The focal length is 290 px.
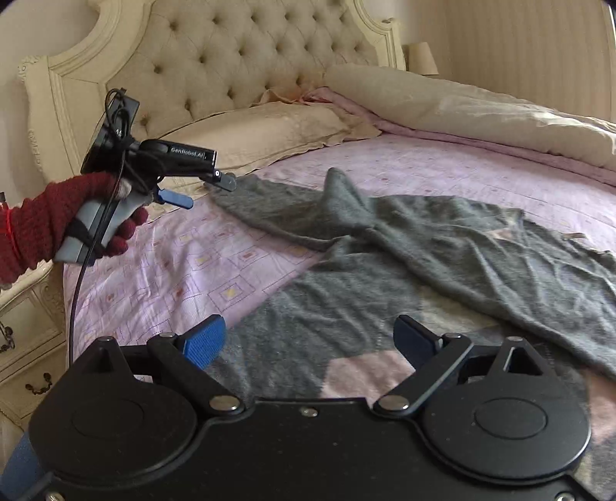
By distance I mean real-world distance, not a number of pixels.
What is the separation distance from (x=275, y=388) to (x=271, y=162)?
55.2cm

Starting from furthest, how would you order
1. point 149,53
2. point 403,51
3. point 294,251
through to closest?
point 403,51
point 149,53
point 294,251

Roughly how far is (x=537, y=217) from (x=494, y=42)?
2149 mm

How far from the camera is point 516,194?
346 millimetres

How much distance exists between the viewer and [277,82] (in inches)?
37.28

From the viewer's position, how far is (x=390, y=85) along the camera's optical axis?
732 millimetres

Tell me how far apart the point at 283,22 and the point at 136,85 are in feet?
2.023

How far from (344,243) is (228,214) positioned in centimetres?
21.7

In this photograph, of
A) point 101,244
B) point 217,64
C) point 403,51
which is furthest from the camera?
point 403,51

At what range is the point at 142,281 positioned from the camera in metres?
0.291

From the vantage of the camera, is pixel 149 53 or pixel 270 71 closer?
pixel 149 53

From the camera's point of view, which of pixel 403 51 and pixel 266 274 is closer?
pixel 266 274

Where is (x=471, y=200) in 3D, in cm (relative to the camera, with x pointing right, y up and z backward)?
(20.1, 6.6, -31.9)

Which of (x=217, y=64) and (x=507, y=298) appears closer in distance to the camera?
(x=507, y=298)

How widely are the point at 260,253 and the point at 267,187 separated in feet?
0.658

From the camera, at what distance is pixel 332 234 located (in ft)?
0.954

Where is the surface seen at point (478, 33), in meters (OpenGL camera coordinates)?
(1.285, 1.687, -1.433)

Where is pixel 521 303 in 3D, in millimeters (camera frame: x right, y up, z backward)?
(156, -37, -168)

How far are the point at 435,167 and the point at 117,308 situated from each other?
52.9cm

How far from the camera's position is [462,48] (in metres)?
1.634

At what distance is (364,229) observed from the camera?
0.278 m

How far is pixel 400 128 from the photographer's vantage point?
0.716 meters

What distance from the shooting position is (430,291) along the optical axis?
8.33 inches
